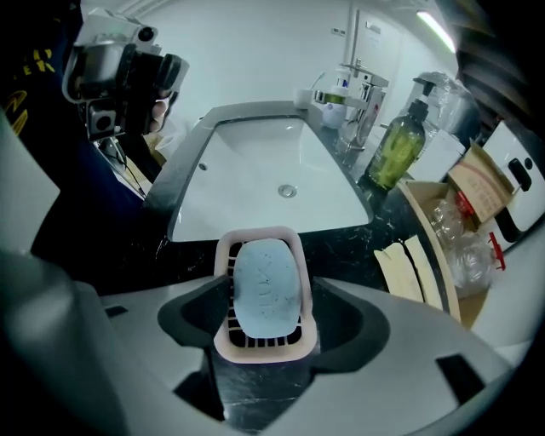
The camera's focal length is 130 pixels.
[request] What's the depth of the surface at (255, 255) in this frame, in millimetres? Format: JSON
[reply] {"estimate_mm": 99}
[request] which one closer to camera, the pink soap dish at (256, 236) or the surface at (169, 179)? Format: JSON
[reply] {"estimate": "pink soap dish at (256, 236)"}
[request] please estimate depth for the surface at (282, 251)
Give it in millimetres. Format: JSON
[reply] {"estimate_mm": 100}
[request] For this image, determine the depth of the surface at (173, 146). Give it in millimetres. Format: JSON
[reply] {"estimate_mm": 1195}
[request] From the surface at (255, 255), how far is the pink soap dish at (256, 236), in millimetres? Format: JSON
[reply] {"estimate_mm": 30}
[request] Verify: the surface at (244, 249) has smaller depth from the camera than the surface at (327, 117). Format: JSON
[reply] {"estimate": true}
